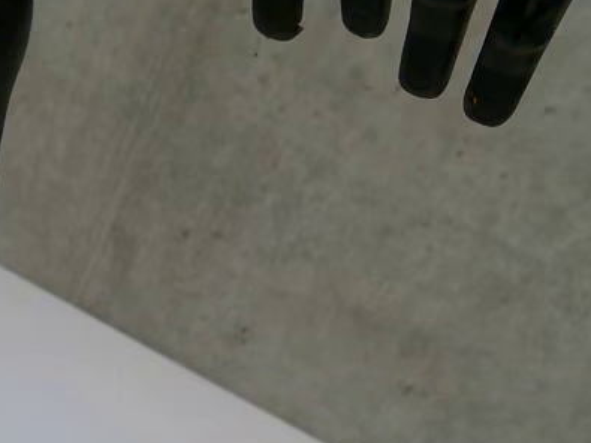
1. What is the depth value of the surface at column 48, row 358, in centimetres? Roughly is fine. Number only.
59
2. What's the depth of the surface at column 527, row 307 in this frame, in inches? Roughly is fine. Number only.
26
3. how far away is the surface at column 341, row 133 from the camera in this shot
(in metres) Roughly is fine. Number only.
0.66
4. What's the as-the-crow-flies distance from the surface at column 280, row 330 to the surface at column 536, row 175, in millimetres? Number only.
328
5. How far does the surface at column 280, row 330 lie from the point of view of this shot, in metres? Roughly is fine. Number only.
0.70
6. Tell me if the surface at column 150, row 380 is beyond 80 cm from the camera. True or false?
false
